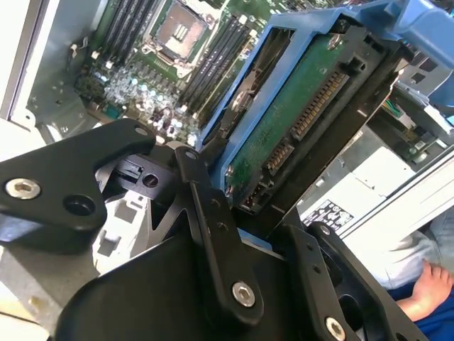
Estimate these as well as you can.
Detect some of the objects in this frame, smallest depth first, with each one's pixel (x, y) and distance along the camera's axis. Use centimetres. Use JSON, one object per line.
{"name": "black RAM slot", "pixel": [116, 23], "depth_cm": 37.2}
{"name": "black RAM slot", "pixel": [220, 35], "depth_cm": 37.4}
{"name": "black RAM slot", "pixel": [125, 30], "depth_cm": 37.6}
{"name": "black RAM slot", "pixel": [239, 44], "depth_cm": 38.0}
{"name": "black RAM slot", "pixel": [131, 38], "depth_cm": 38.2}
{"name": "black RAM slot", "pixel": [121, 52], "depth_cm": 39.2}
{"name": "black RAM slot", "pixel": [216, 62], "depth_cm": 39.3}
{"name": "green motherboard", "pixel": [166, 65], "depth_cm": 40.1}
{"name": "black RAM slot", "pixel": [201, 73], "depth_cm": 40.2}

